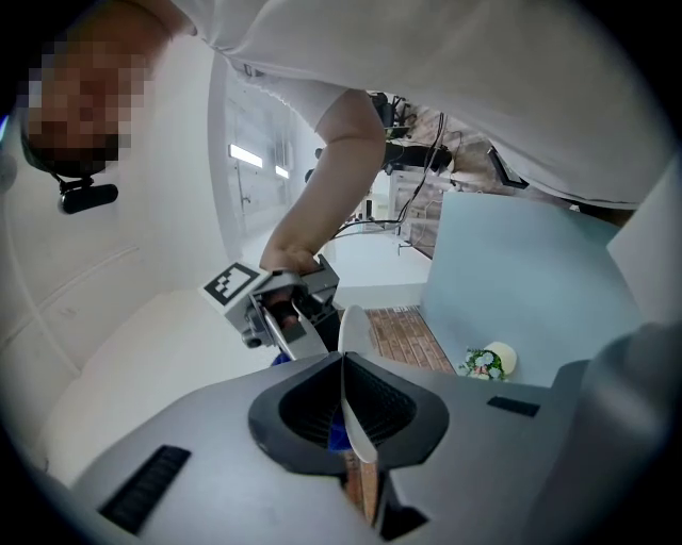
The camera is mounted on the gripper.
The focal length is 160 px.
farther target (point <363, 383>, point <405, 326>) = Point <405, 326>.
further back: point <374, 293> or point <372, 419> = Point <374, 293>.
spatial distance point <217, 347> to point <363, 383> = 885 millimetres.
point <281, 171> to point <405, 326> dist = 5083 millimetres.
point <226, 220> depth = 1003 millimetres.
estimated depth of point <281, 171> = 4128 millimetres.
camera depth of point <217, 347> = 642 millimetres.
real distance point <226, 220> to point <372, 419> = 1348 millimetres.
